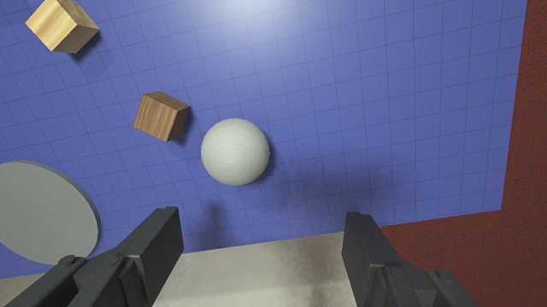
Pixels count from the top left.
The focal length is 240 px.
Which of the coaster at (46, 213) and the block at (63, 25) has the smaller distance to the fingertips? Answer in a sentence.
Comparing the coaster at (46, 213) with the block at (63, 25), the fingertips are nearer to the block.

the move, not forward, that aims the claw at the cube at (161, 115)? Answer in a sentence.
In its own frame, the gripper should go toward the cube at (161, 115) by 0.059 m left and 0.051 m up.

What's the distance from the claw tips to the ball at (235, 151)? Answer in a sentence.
Measured from the fingertips, the ball at (235, 151) is 0.042 m away.

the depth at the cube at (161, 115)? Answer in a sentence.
Relative to the camera, the cube at (161, 115) sits at a depth of 0.136 m.

